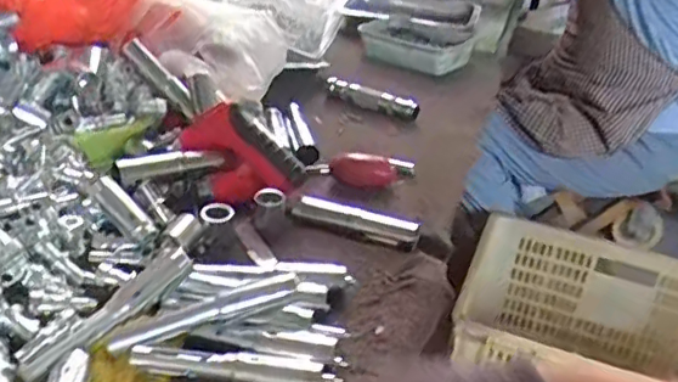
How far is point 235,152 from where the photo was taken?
696 millimetres

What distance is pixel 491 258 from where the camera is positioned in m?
1.337

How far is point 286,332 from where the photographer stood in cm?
50.5

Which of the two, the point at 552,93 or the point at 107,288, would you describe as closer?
the point at 107,288

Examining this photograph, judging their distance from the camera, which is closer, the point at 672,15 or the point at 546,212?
the point at 672,15

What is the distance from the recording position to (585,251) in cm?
126.4

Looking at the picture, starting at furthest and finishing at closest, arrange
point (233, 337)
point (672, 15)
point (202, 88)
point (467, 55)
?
point (672, 15) > point (467, 55) > point (202, 88) > point (233, 337)

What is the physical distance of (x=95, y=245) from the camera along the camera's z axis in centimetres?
59.5

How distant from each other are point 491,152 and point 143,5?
749mm

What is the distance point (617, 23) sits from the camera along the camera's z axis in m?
1.297

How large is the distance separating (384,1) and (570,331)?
29.91 inches

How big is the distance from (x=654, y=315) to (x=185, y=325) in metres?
1.043

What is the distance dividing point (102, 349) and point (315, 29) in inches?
30.41

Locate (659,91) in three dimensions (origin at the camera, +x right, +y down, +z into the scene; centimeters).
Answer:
(61.0, -18.9, 130.1)

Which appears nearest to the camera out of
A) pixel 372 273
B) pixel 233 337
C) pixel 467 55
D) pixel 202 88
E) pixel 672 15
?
pixel 233 337

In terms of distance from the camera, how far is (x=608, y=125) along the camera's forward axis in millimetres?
1314

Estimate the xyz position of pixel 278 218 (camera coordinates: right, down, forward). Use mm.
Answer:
(-59, 27, 668)

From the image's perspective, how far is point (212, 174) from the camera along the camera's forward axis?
0.681 meters

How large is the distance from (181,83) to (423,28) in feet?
1.906

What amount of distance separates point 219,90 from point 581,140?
30.95 inches

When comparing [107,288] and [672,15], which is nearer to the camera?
[107,288]

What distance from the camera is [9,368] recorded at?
46.2cm

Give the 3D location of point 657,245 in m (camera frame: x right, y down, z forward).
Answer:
(0.807, 0.137, 1.728)
